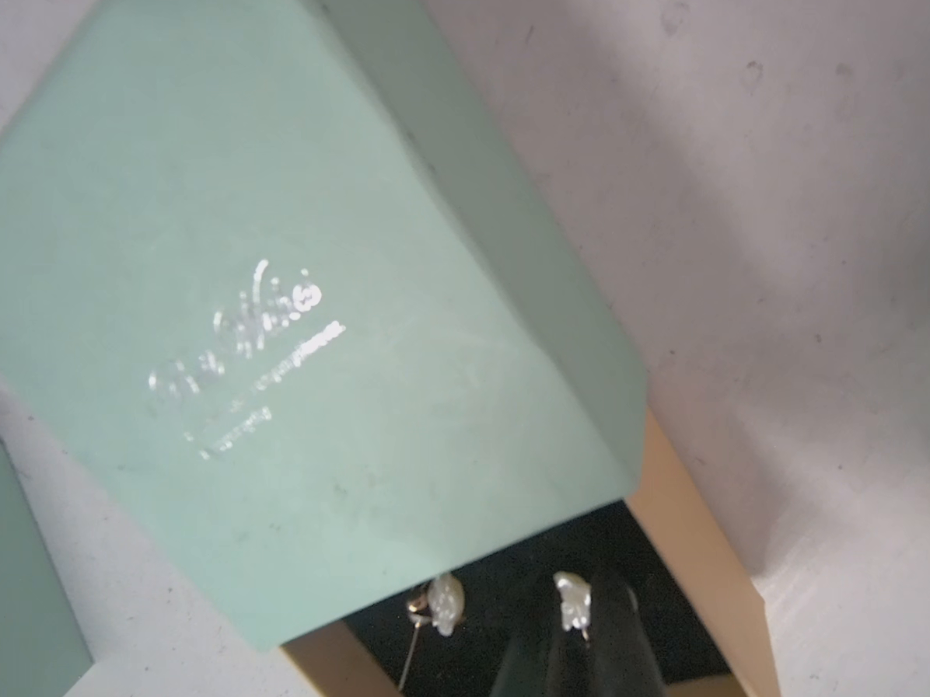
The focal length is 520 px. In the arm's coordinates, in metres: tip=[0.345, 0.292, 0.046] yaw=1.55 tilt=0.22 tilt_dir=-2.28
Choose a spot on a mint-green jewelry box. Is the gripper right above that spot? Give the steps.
Mint-green jewelry box: at (258, 270)
Where the gripper would land: (566, 484)
Error right in the image ≈ -0.038 m
Error up in the image ≈ 0.059 m
Image right, in the arm's axes = (cos(yaw), sin(yaw)) = (cos(1.55), sin(1.55)) = (0.021, 1.000)
Image up, in the arm's axes = (-sin(yaw), cos(yaw)) = (-1.000, 0.021)
Move = error right × image right + error up × image up = -0.038 × (0.021, 1.000) + 0.059 × (-1.000, 0.021) = (-0.060, -0.037) m
Target = tip + move = (0.345, 0.292) + (-0.060, -0.037) = (0.285, 0.255) m
Distance to move = √((-0.060)² + (-0.037)²) = 0.070 m
Lined up (within 0.02 m)? 0.070 ≥ 0.02, so no
